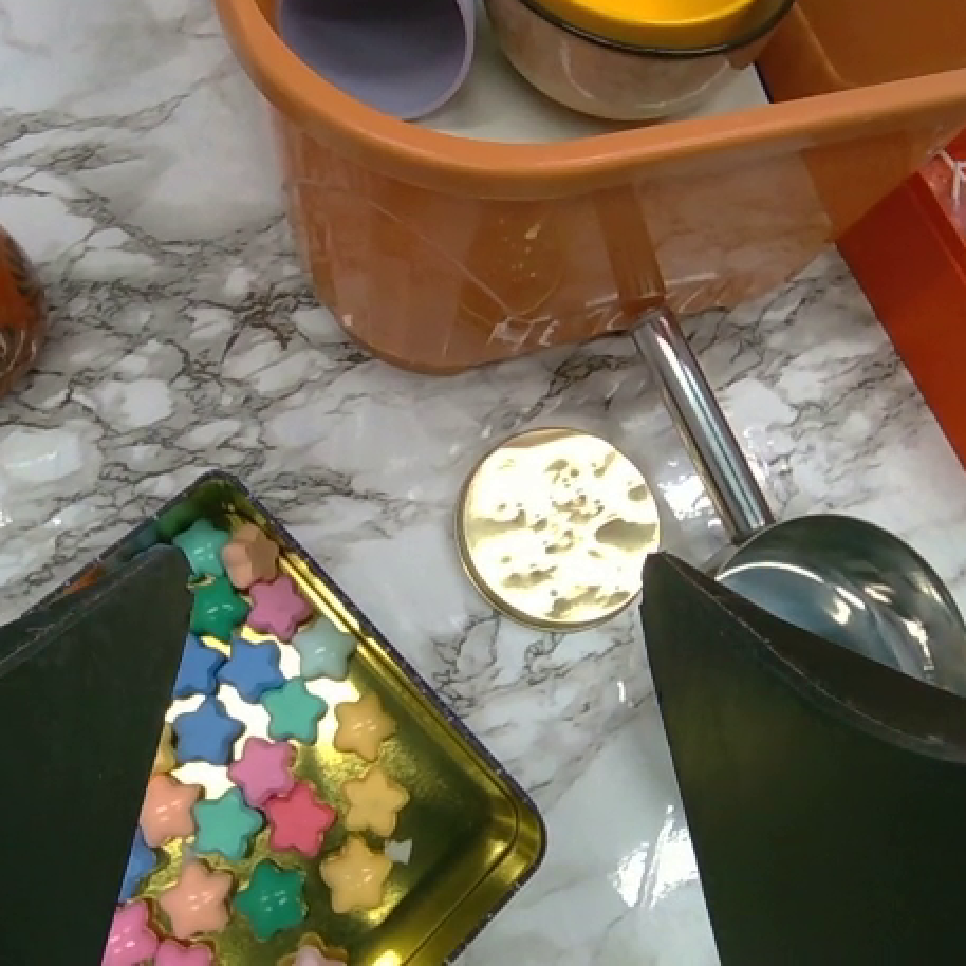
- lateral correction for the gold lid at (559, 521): Right.
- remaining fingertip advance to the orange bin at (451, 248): 123mm.
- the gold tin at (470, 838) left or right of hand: Right.
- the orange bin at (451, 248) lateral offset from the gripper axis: Right 9mm.
